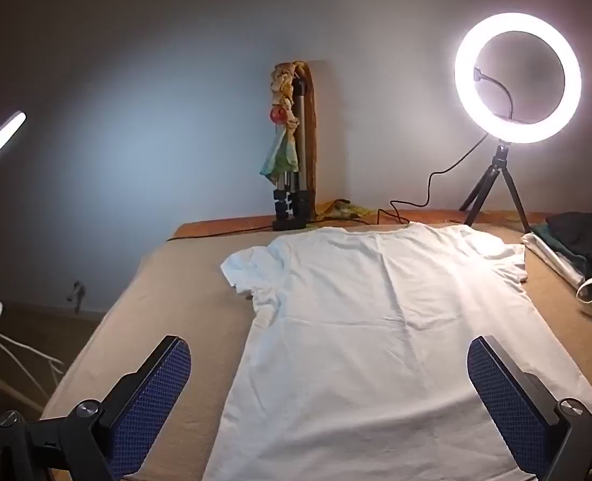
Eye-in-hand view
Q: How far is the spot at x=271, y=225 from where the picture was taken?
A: 71.8 cm
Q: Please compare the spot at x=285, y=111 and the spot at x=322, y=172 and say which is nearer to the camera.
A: The spot at x=285, y=111
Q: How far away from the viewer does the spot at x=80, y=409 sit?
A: 6.6 cm
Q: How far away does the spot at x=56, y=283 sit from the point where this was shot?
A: 93.9 cm
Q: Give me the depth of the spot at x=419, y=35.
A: 54.9 cm
